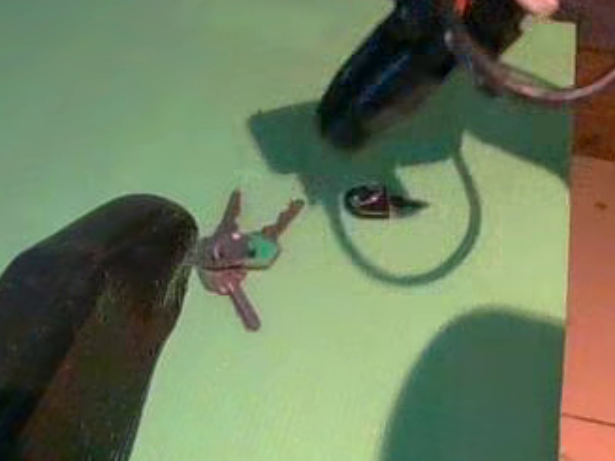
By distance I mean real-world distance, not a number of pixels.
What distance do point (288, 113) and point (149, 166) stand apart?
0.084 m

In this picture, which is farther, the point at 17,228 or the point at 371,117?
the point at 17,228

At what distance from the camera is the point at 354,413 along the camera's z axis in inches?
12.50

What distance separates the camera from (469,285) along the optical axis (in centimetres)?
36.3

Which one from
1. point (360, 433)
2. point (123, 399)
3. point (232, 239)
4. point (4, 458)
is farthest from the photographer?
point (232, 239)

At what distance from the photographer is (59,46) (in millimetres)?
460

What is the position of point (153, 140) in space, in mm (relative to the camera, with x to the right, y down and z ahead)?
(-81, -48, 412)

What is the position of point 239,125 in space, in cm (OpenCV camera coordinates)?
(-3.7, -5.8, 42.3)

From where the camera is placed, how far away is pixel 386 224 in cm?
38.3

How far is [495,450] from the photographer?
1.020 feet

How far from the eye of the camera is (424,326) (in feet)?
1.137

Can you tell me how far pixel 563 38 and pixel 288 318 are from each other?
27.7cm

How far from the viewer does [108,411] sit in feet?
0.258

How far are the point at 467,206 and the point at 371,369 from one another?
4.36 inches

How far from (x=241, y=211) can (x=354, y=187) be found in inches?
2.34

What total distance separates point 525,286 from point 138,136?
0.216m

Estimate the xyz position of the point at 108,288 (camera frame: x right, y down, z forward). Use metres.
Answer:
(-0.019, 0.006, 0.077)

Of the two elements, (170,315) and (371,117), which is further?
(371,117)

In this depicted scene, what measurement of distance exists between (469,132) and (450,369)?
152 millimetres

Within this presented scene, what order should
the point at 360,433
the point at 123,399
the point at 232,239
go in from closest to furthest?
1. the point at 123,399
2. the point at 360,433
3. the point at 232,239

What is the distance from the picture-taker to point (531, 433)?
0.316m

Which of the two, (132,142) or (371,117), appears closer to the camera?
(371,117)

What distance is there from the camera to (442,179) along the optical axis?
405 millimetres
